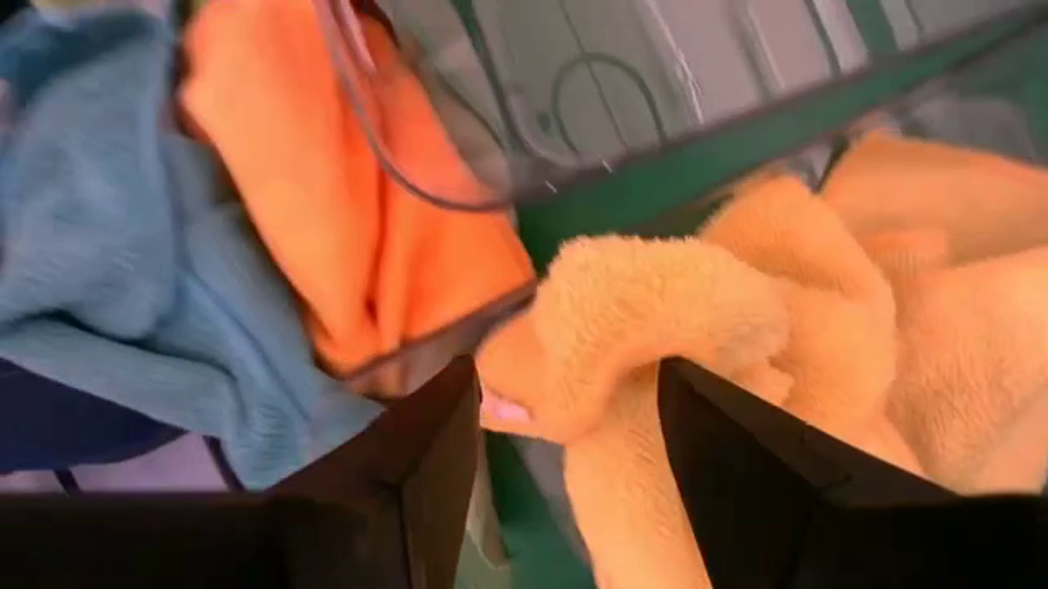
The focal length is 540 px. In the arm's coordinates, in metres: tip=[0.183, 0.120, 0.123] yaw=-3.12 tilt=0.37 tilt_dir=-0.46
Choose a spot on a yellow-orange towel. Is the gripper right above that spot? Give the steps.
Yellow-orange towel: pixel (573, 352)
Spot straight below the gripper: (578, 387)
Offset right in the image ≈ -0.001 m
Offset up in the image ≈ 0.008 m
Image right, in the arm's axes = (cos(yaw), sin(yaw)) = (cos(-3.12), sin(-3.12)) = (-1.000, -0.022)
Image up, in the arm's axes = (-sin(yaw), cos(yaw)) = (0.022, -1.000)
Move = offset right × image right + offset up × image up = -0.001 × (-1.000, -0.022) + 0.008 × (0.022, -1.000) = (0.001, -0.008) m
New position = tip + move = (0.183, 0.120) + (0.001, -0.008) = (0.184, 0.112) m
Distance to move = √(0.001² + (-0.008)²) = 0.008 m
Lined up (within 0.02 m)? 0.008 < 0.02, so yes
